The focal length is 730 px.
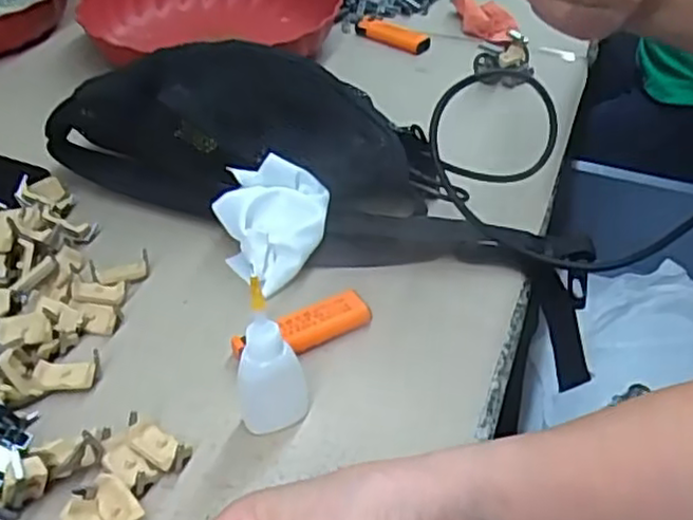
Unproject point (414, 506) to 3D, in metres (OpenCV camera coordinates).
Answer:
(0.025, 0.092, 0.272)

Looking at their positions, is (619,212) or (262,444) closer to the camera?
(262,444)

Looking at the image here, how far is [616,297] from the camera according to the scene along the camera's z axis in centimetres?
81.6

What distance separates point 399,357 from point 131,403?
0.150m

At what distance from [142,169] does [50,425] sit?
0.206m

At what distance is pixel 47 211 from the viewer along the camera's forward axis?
48.9cm

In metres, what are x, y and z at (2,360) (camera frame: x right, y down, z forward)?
(-0.179, 0.053, 0.381)

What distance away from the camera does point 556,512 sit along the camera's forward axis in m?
0.291

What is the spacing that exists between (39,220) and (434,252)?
0.263 m

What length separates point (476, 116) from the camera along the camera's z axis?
1.913ft

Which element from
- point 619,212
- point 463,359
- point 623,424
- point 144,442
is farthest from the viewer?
point 619,212

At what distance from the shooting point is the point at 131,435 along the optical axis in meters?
0.367

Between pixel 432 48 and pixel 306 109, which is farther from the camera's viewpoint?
pixel 432 48

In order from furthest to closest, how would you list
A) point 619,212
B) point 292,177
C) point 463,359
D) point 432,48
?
point 619,212, point 432,48, point 292,177, point 463,359

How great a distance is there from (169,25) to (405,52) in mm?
271

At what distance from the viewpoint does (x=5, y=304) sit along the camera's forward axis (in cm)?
43.6

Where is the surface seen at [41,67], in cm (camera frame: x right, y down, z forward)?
(-30.7, -19.4, 73.6)

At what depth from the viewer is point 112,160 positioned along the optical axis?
0.533 metres

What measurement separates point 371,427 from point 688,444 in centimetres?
15.0

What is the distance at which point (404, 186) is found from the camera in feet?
1.633

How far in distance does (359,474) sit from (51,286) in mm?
259

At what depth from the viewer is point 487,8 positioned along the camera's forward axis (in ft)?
2.476

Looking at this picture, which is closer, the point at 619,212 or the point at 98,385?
the point at 98,385
